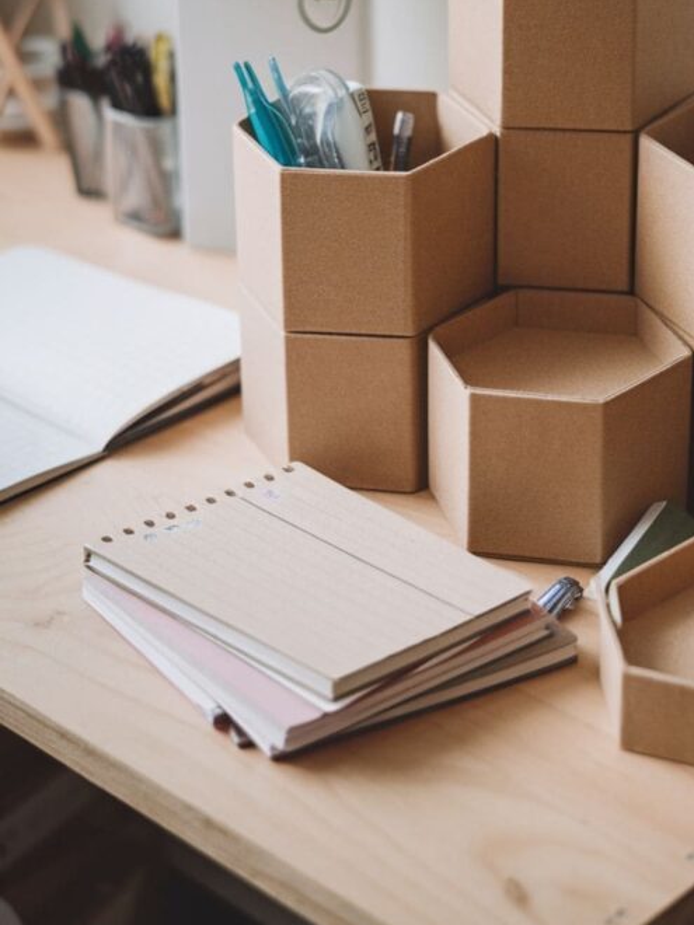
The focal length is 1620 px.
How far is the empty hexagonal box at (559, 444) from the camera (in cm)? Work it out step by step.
Opposite edges: (559, 291), (561, 564)
Actual size across the view ≈ 12.8 cm
Size in pixels = sqrt((561 - 559)^2 + (564 - 291)^2) = 273 px
Distance = focal length * actual size / size in pixels = 1620 * 12.8 / 273 = 76.0 cm
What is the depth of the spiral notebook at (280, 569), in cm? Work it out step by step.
Opposite edges: (87, 547), (529, 603)
Actual size across the view ≈ 19.1 cm
Size in pixels = sqrt((529 - 87)^2 + (603 - 547)^2) = 446 px
Distance = focal length * actual size / size in pixels = 1620 * 19.1 / 446 = 69.4 cm
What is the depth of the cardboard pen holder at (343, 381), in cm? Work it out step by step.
Opposite edges: (241, 292), (419, 490)
Actual size across the view ≈ 13.5 cm
Size in pixels = sqrt((419 - 241)^2 + (490 - 292)^2) = 266 px
Distance = focal length * actual size / size in pixels = 1620 * 13.5 / 266 = 82.2 cm
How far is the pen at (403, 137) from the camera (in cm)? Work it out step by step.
Opposite edges: (405, 110), (398, 171)
Actual size across the view ≈ 3.3 cm
Size in pixels = sqrt((405 - 398)^2 + (171 - 110)^2) = 61 px
Distance = focal length * actual size / size in pixels = 1620 * 3.3 / 61 = 87.6 cm
